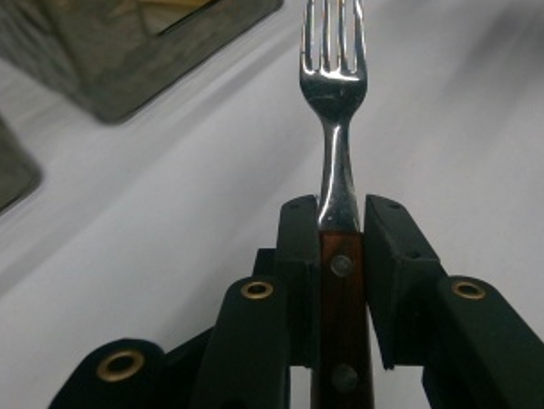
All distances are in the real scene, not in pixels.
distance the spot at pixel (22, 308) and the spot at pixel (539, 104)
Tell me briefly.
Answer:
Somewhere around 10.8in.
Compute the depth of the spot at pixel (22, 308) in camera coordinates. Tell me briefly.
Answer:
5.9in or so.
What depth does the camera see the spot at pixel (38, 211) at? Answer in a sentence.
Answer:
I'd say 6.8in.
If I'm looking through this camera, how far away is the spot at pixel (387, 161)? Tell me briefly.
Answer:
Approximately 7.4in.
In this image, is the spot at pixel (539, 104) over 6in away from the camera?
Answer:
yes
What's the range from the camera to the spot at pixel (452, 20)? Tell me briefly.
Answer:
9.9in.
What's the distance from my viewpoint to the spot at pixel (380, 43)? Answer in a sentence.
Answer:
The depth is 9.3in.
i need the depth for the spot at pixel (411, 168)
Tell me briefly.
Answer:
Looks like 7.3in.
